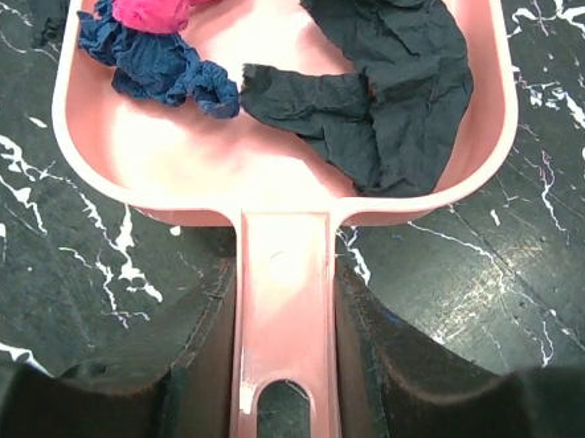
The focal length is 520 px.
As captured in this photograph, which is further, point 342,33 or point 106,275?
point 106,275

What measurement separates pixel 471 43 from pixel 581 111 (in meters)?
0.139

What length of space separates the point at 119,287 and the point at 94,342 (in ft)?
0.095

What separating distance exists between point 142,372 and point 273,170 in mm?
109

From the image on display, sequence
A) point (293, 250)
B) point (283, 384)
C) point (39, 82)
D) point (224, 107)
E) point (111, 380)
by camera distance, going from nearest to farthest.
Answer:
1. point (111, 380)
2. point (293, 250)
3. point (224, 107)
4. point (283, 384)
5. point (39, 82)

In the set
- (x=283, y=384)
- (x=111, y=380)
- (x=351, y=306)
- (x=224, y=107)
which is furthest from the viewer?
(x=283, y=384)

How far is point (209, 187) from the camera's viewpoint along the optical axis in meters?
0.173

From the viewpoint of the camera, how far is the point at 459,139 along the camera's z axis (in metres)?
0.168

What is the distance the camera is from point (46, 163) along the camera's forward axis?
0.270 m

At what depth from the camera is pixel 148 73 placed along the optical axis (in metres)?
0.167

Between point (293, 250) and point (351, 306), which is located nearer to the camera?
point (351, 306)

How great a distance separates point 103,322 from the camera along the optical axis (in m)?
0.258

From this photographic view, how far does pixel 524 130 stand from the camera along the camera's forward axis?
0.896 feet

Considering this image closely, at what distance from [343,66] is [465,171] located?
0.056 metres

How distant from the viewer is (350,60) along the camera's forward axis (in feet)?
0.564

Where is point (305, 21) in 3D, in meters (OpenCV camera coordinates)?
(0.004, -0.070, 0.182)

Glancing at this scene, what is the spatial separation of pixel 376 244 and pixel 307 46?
0.382 ft

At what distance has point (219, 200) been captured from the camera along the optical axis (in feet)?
0.457

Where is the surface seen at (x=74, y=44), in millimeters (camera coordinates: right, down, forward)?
(-68, -55, 160)

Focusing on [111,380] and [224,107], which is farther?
[224,107]

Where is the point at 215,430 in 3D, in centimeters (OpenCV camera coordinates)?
(-1.5, 4.0, 9.8)

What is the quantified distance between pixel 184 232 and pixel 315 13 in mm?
134

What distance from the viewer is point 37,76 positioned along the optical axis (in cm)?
27.7
